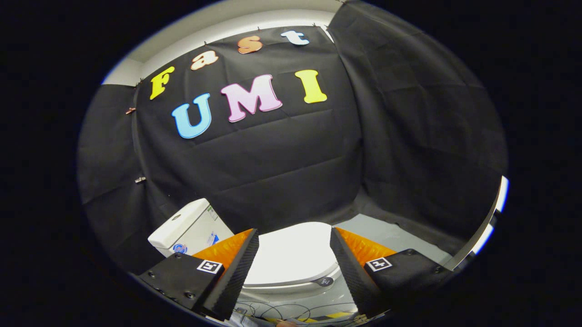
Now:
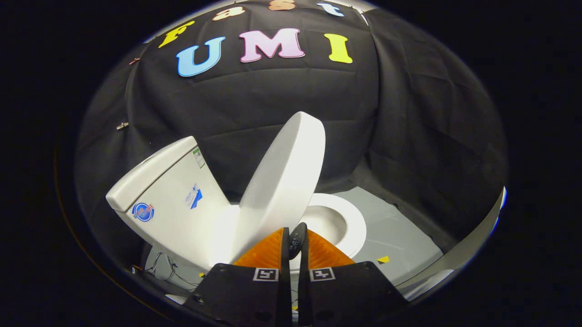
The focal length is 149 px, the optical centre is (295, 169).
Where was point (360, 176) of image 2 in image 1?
[360, 204]
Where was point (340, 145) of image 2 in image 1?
[334, 180]
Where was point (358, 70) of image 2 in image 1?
[334, 104]
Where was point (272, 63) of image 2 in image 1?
[256, 119]
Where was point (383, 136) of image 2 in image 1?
[372, 163]
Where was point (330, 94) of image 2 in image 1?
[313, 138]
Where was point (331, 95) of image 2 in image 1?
[314, 138]
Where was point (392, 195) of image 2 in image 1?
[394, 215]
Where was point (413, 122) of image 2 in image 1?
[396, 143]
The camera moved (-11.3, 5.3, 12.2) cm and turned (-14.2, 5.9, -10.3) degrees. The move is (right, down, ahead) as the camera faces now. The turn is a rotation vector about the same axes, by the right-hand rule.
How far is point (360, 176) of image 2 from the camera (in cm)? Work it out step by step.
Same point in image 1: (360, 204)
Lens distortion: too large to triangulate
Depth ≈ 102.5 cm
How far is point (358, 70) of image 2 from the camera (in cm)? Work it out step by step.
Same point in image 1: (334, 104)
Lens distortion: too large to triangulate
Depth ≈ 63.2 cm
